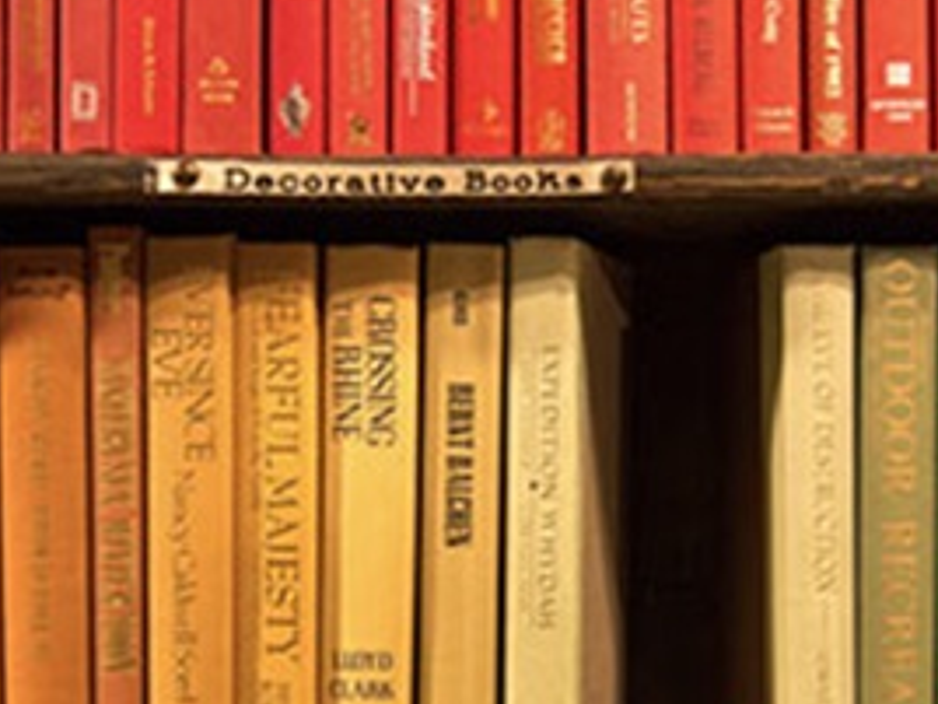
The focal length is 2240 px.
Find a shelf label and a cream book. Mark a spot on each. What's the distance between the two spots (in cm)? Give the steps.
Shelf label: at (393, 180), depth ≈ 87.2 cm
Cream book: at (565, 534), depth ≈ 90.4 cm
Gap across the image ≈ 15.5 cm
Depth gap = 90.4 - 87.2 = 3.2 cm
Total distance = √(gap across the image² + depth gap²) = √(15.5² + 3.2²) = 15.8 cm
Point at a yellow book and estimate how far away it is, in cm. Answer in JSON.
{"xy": [190, 534], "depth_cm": 89.7}
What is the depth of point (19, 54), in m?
0.896
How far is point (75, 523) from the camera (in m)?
0.900
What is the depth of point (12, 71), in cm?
89.6
